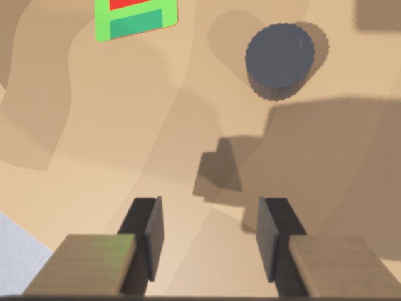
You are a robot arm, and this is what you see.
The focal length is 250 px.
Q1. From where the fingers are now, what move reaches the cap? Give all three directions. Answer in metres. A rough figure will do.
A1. right: 0.03 metres, up: 0.06 metres, forward: 0.03 metres

